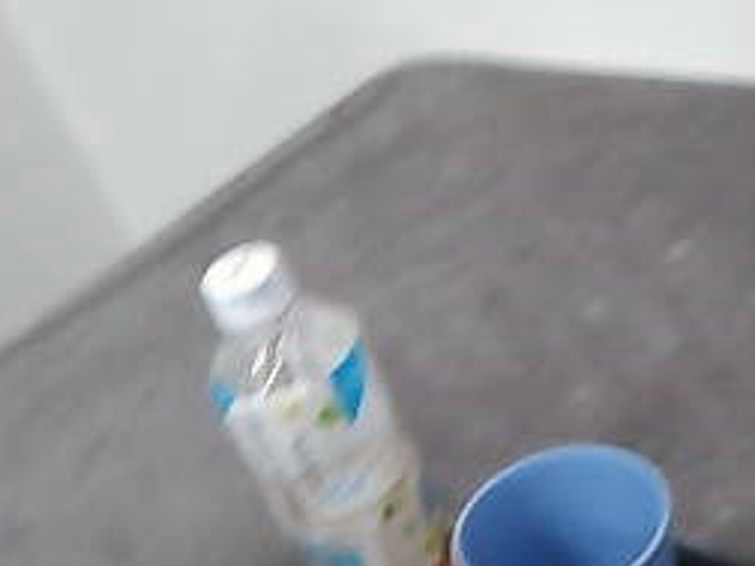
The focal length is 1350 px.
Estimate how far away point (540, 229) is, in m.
0.854
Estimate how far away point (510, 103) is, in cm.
100.1
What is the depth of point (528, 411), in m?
0.719
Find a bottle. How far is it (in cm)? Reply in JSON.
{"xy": [301, 399], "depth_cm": 49.6}
